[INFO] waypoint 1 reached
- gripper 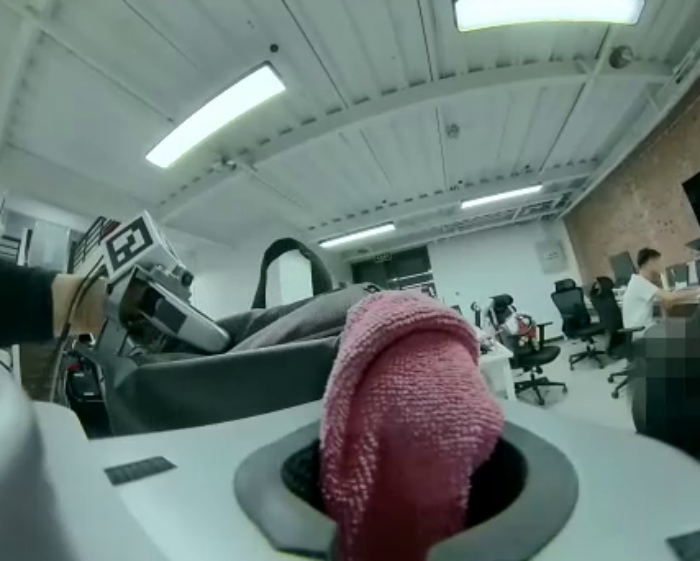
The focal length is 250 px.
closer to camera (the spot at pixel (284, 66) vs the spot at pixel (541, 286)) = the spot at pixel (284, 66)
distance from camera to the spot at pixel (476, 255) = 4.3 m
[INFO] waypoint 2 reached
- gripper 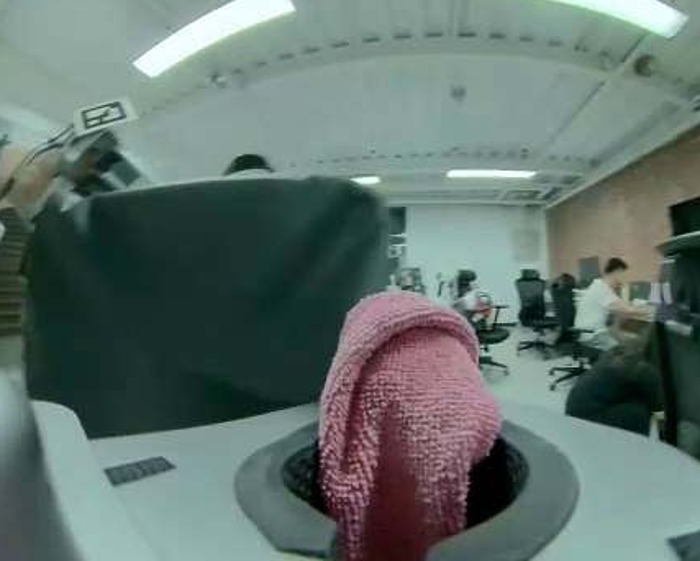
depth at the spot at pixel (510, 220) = 4.1 m
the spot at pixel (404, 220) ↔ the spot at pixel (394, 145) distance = 1.7 m
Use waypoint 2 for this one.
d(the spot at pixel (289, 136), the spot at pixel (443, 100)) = 2.0 m
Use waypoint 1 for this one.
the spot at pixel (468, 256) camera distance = 4.4 m
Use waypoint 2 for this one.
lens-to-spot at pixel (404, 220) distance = 4.7 m
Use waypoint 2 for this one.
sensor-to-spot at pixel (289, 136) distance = 3.1 m
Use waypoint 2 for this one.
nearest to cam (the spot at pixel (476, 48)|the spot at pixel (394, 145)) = the spot at pixel (476, 48)
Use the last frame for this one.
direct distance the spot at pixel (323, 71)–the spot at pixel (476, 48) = 1.2 m
